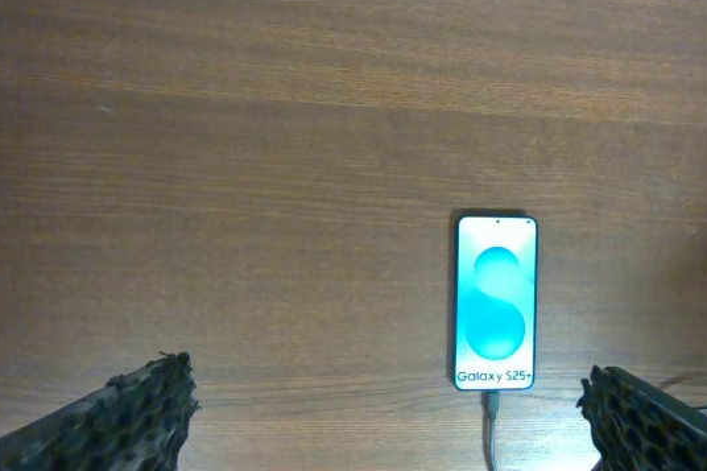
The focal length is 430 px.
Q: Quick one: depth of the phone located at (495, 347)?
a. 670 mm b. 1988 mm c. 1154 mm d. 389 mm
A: d.
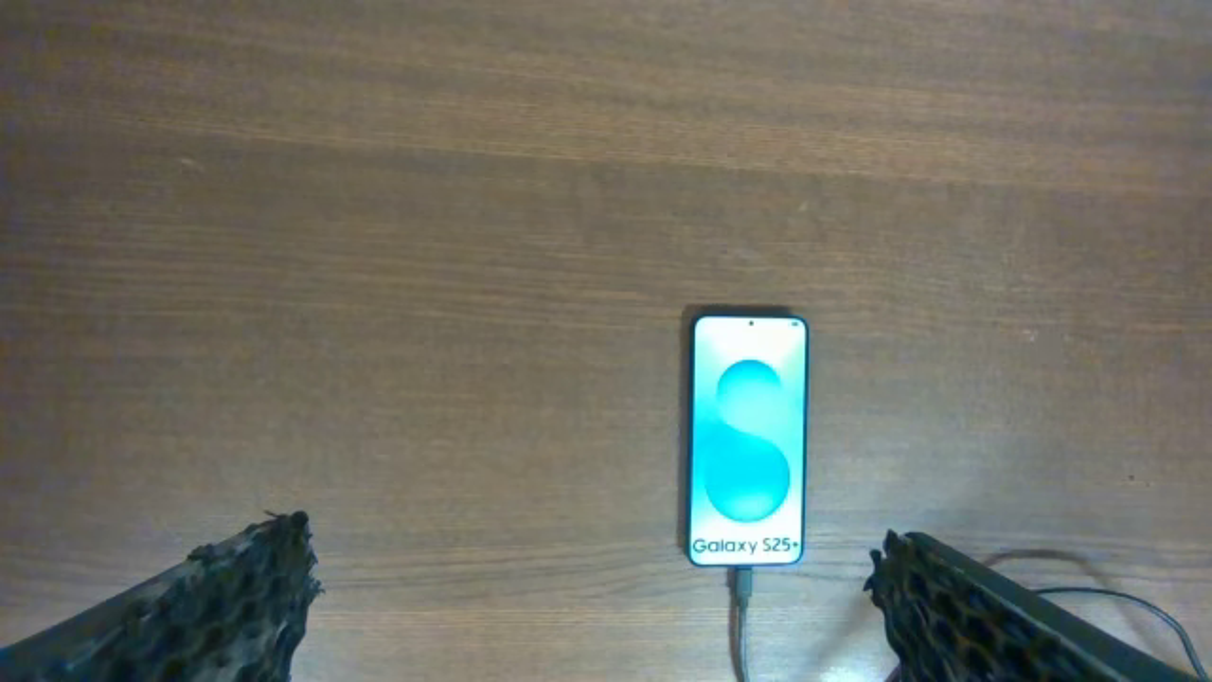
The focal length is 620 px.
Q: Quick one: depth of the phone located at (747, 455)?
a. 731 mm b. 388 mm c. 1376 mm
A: b.
